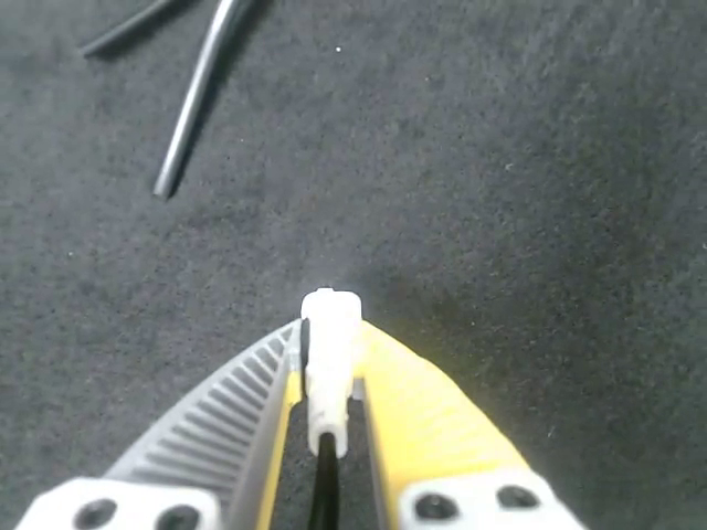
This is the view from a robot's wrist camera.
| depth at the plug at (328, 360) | 120 mm |
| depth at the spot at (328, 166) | 144 mm |
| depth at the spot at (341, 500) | 171 mm |
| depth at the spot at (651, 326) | 162 mm |
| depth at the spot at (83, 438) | 160 mm |
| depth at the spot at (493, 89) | 141 mm |
